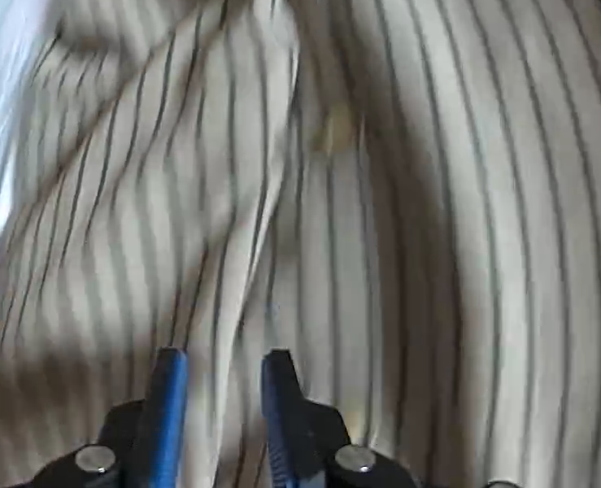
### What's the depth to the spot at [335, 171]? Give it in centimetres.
16.4 centimetres

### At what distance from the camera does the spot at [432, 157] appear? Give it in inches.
5.7 inches

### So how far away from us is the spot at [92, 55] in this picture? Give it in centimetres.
22.6 centimetres

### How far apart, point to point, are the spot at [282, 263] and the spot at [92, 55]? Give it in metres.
0.152 metres

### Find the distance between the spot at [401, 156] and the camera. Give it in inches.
6.0 inches

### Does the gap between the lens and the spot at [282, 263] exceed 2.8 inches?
yes

